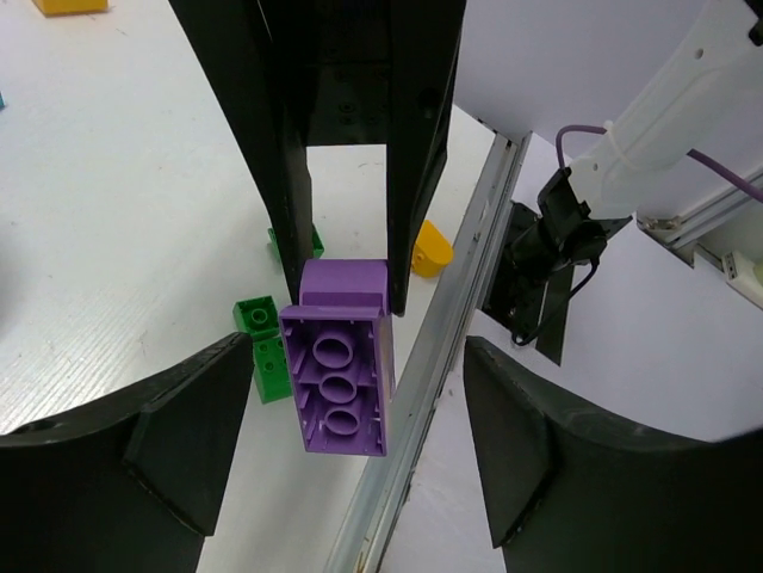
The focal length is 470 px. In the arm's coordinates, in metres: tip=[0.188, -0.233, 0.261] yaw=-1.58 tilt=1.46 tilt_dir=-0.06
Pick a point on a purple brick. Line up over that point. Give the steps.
Purple brick: at (337, 333)
Where the gripper would land: (353, 345)
Error right in the image ≈ -0.006 m
Error up in the image ≈ 0.003 m
Image right, in the arm's axes = (cos(yaw), sin(yaw)) = (cos(-1.58), sin(-1.58)) = (-0.009, -1.000)
Image up, in the arm's axes = (-sin(yaw), cos(yaw)) = (1.000, -0.009)
Move = error right × image right + error up × image up = -0.006 × (-0.009, -1.000) + 0.003 × (1.000, -0.009) = (0.003, 0.006) m
Target = tip + move = (0.188, -0.233) + (0.003, 0.006) = (0.191, -0.227) m
Length of the move = √(0.003² + 0.006²) = 0.007 m
Lined up before moving (within 0.02 m)? 0.007 < 0.02, so yes
